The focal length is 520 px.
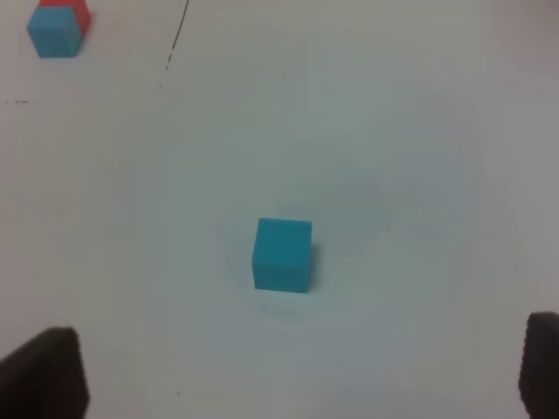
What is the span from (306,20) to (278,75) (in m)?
0.114

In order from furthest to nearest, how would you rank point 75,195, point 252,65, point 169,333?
point 252,65 → point 75,195 → point 169,333

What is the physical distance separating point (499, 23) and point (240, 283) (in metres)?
0.465

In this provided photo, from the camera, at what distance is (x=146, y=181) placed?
50.5cm

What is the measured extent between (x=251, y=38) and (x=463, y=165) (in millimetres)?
306

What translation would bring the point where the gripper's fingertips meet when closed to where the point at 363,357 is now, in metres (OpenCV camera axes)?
(0.058, 0.075, 0.265)

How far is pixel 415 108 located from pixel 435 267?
19.7cm

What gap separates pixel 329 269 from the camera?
433 millimetres

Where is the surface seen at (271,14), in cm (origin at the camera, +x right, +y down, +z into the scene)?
(-0.8, -25.5, 67.9)

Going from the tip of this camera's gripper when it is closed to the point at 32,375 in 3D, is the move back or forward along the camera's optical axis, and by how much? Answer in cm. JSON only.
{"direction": "back", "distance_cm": 2.2}

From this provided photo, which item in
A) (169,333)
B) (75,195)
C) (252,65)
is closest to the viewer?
(169,333)

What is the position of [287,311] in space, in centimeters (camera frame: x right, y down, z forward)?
(0.8, 7.7, 41.0)

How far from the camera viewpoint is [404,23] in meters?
0.652

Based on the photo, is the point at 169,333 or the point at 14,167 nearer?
the point at 169,333

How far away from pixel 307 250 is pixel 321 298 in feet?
0.148

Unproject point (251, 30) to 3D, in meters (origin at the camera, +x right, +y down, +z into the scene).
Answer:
(-0.032, -0.228, 0.660)

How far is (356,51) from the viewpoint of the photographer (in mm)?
621

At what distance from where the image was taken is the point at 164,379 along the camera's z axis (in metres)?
0.381

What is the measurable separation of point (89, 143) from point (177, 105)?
0.332 feet

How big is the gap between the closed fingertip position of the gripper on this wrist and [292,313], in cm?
29.3

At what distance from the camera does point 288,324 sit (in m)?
0.403

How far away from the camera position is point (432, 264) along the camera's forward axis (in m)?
0.431

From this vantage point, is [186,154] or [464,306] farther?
[186,154]

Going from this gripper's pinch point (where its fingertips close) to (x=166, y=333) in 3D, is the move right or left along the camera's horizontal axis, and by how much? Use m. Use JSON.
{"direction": "left", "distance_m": 0.090}

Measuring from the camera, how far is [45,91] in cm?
59.8

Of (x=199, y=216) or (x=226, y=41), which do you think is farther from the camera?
(x=226, y=41)

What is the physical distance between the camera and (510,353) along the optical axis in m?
0.381
